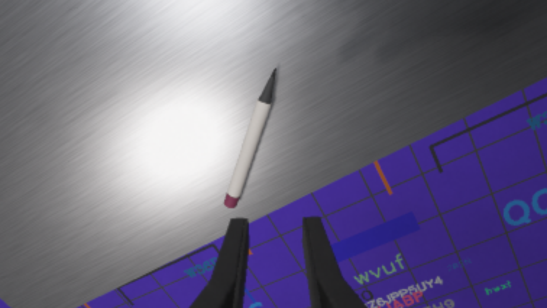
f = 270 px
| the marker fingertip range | 5 inches. |
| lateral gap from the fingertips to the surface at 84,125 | 6 inches to the left. |
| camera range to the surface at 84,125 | 9 inches. |
